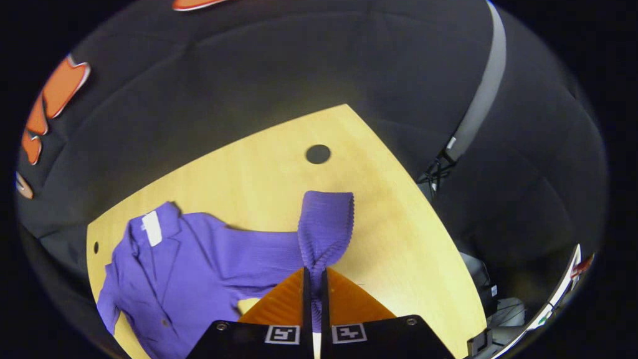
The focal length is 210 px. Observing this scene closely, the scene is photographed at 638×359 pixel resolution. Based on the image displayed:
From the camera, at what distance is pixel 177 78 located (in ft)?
0.74

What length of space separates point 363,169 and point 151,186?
55.3 cm

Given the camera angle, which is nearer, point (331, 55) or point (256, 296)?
point (256, 296)

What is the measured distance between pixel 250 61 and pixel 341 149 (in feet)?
0.88

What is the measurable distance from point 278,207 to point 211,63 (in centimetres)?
31.0

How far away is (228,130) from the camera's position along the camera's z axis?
408 millimetres

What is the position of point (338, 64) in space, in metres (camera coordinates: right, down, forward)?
(0.041, -0.264, 0.341)

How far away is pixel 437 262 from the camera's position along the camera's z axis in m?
0.26

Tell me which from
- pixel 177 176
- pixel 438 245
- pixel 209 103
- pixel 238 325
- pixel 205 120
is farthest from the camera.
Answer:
pixel 177 176

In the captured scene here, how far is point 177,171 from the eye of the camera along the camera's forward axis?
429 mm

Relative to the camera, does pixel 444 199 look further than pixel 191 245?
Yes

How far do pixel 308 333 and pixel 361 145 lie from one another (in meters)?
0.40

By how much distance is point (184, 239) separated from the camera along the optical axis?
1.014 feet

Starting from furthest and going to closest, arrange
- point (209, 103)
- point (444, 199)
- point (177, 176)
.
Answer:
point (444, 199), point (177, 176), point (209, 103)

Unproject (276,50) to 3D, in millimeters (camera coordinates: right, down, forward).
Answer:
(-67, -249, 267)

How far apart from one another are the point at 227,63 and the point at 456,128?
2.343ft

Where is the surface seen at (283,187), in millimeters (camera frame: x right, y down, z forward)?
(-68, 16, 373)

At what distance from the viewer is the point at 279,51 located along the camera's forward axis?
0.27 m

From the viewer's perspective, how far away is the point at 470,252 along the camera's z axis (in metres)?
0.81

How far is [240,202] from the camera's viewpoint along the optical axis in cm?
36.1

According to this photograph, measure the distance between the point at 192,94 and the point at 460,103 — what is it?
732 millimetres

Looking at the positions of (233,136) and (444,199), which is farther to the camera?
(444,199)

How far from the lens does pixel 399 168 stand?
0.37m
